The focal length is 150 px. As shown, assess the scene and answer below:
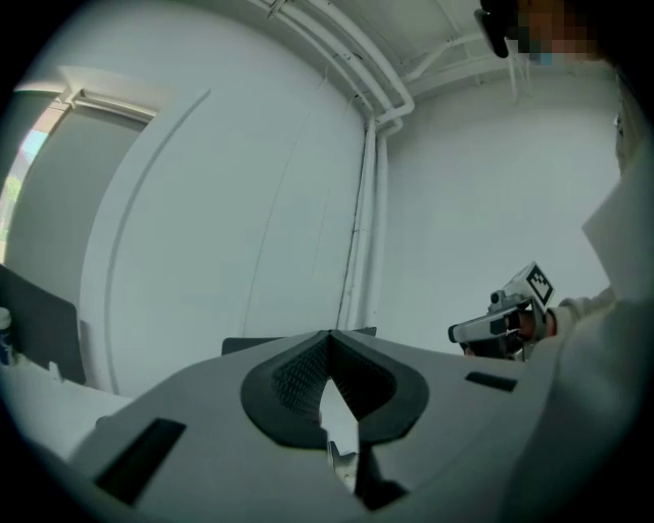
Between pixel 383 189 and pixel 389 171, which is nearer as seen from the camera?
pixel 383 189

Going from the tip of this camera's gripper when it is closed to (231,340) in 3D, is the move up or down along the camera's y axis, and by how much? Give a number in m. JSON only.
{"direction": "down", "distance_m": 0.180}

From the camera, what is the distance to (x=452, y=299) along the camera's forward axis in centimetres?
82.1

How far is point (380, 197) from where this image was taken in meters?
1.123

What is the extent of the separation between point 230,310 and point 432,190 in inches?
60.04

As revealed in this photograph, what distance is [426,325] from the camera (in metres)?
0.867

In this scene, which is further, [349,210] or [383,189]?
[383,189]

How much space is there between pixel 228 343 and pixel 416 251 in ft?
3.881

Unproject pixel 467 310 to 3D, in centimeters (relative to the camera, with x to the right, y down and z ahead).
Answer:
(87.4, 31.7, 74.6)

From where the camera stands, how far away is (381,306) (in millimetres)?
1056

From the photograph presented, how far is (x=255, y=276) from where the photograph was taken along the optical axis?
55.2 centimetres

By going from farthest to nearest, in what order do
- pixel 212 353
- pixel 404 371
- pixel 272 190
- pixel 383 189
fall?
pixel 383 189 → pixel 272 190 → pixel 212 353 → pixel 404 371

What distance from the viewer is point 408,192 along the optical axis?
3.868ft

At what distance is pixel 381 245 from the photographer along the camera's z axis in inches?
40.81

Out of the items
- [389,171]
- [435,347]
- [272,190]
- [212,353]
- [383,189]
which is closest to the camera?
[212,353]

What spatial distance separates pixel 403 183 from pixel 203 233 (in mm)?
1473

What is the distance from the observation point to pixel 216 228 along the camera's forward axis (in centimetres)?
45.5

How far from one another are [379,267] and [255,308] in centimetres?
78.4

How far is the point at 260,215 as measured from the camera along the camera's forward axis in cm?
56.5

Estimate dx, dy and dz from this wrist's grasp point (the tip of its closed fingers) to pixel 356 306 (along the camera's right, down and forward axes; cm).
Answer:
(14.5, 20.5, 70.0)

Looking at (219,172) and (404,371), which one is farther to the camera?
(219,172)

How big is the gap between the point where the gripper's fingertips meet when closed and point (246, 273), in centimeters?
51.8

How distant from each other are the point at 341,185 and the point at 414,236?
65.5 centimetres

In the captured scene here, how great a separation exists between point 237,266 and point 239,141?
50.7cm

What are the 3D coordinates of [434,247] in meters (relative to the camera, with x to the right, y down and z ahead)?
(0.758, -0.084, 0.966)

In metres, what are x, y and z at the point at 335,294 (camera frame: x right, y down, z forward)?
(0.044, 0.197, 0.850)

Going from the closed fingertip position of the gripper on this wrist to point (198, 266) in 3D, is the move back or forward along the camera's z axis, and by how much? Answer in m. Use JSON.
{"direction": "forward", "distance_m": 0.305}
